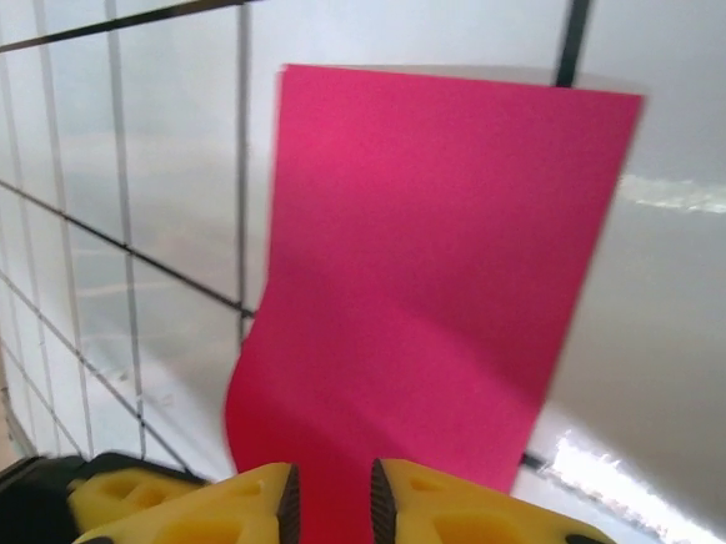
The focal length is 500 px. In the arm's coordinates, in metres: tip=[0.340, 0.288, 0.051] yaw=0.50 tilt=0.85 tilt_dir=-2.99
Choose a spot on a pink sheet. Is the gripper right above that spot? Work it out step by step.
Pink sheet: pixel (441, 205)
Spot straight below the gripper: (454, 422)
Error right in the image ≈ -0.004 m
Error up in the image ≈ 0.051 m
Image right, in the arm's axes = (cos(yaw), sin(yaw)) = (cos(0.50), sin(0.50)) = (0.878, 0.479)
Image up, in the arm's axes = (-sin(yaw), cos(yaw)) = (-0.479, 0.878)
Move = error right × image right + error up × image up = -0.004 × (0.878, 0.479) + 0.051 × (-0.479, 0.878) = (-0.028, 0.043) m
Target = tip + move = (0.340, 0.288) + (-0.028, 0.043) = (0.312, 0.331) m
Length of the move = √((-0.028)² + 0.043²) = 0.051 m
Lined up (within 0.02 m)? 0.051 ≥ 0.02, so no
